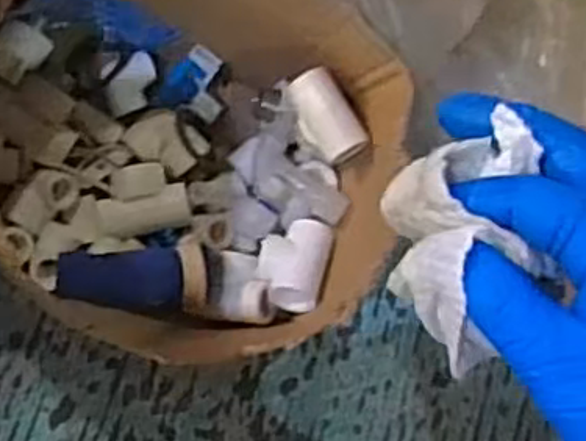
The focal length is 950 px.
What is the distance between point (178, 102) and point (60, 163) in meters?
0.114

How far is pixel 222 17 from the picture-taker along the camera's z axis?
68.3 centimetres

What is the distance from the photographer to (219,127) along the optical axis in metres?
0.794

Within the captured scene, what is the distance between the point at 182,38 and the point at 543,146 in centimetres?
49.1

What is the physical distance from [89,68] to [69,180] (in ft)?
0.356

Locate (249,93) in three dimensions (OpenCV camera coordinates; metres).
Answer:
(-0.036, -0.104, 0.780)

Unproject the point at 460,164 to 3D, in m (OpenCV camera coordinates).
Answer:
(0.053, -0.018, 0.311)

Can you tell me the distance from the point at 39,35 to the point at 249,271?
9.38 inches

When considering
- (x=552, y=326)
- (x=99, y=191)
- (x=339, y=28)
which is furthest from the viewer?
(x=99, y=191)

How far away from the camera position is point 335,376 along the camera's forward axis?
81.1cm

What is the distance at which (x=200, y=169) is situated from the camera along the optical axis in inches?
29.35

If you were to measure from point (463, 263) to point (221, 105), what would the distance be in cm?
51.5

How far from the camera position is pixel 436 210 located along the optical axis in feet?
0.982

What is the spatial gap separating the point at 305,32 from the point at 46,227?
0.237m

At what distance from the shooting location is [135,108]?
74.5 cm

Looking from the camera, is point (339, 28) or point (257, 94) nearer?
point (339, 28)

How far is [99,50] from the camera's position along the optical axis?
75.9 centimetres

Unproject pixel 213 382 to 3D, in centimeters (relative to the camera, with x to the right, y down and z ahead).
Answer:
(-6.6, 13.3, 77.5)

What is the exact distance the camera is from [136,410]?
0.752 meters

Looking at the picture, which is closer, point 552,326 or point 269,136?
point 552,326

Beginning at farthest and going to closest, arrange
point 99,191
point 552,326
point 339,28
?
1. point 99,191
2. point 339,28
3. point 552,326

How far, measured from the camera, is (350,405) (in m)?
0.817
